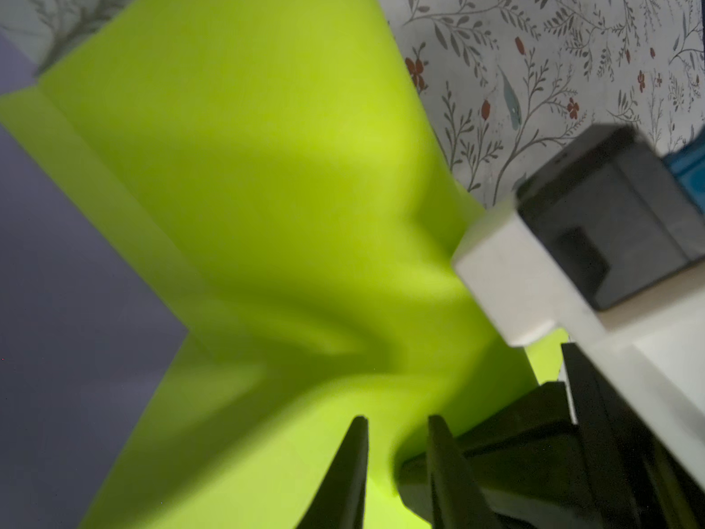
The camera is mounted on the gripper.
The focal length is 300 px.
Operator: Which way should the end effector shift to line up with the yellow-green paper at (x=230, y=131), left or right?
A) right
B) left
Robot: B
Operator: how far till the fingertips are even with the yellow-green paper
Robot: 0.025 metres
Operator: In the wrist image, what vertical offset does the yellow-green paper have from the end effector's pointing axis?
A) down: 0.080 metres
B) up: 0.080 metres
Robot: B
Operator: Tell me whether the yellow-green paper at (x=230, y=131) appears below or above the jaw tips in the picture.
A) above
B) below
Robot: A
